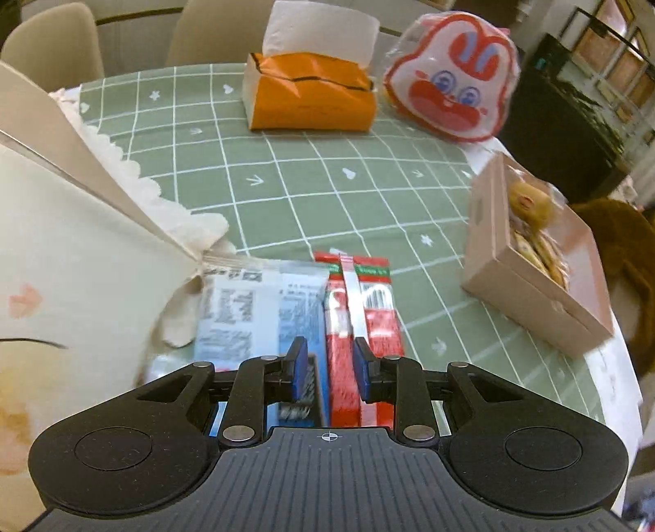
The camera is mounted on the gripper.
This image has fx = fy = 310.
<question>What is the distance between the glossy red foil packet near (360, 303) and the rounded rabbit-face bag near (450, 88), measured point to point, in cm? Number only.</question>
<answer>35.0</answer>
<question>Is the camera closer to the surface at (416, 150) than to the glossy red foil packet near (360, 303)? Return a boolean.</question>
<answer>false</answer>
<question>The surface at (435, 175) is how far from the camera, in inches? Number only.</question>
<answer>14.2</answer>
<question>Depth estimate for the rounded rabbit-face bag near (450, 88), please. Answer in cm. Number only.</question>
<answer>35.7</answer>
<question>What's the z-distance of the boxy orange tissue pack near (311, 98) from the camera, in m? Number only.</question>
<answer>0.294</answer>
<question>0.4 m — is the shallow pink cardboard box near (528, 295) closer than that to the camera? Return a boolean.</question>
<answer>true</answer>
